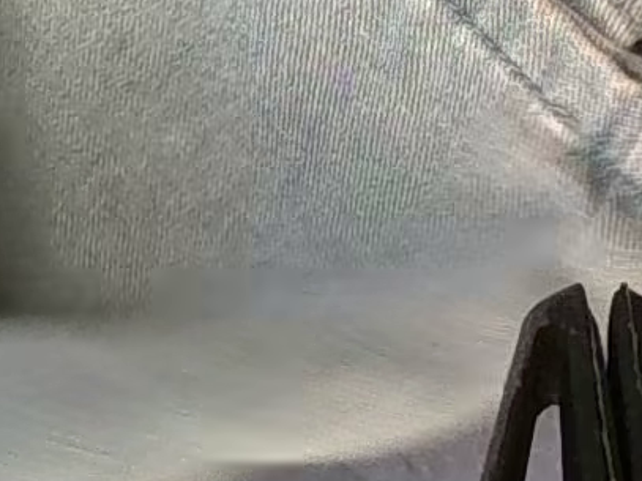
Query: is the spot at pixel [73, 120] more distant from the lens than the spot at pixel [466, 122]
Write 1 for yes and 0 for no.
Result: 1
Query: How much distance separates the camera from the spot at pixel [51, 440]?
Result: 0.196 m.
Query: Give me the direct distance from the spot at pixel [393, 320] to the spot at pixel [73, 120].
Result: 0.076 m.
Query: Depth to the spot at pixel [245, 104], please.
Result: 0.194 m.
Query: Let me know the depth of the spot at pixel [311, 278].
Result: 0.195 m.
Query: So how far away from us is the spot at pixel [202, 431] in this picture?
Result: 0.193 m.
